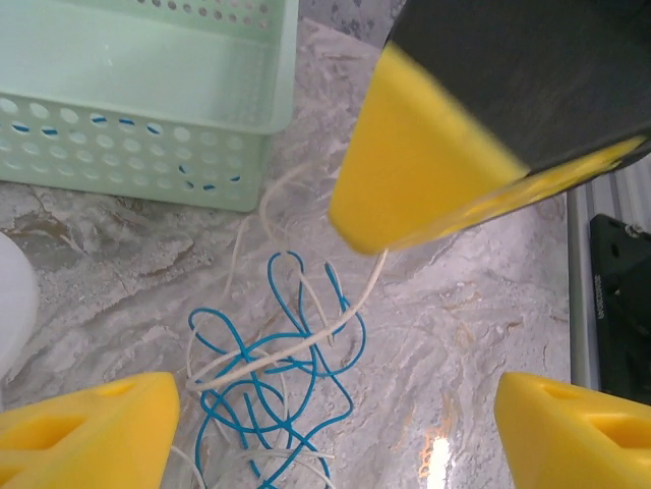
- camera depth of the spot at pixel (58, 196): 26 cm
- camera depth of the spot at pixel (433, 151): 7 cm
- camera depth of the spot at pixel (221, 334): 23 cm
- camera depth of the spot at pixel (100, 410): 7 cm
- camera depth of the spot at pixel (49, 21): 36 cm
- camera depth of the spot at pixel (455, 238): 32 cm
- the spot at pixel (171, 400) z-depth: 9 cm
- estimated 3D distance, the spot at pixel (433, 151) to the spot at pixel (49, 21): 44 cm
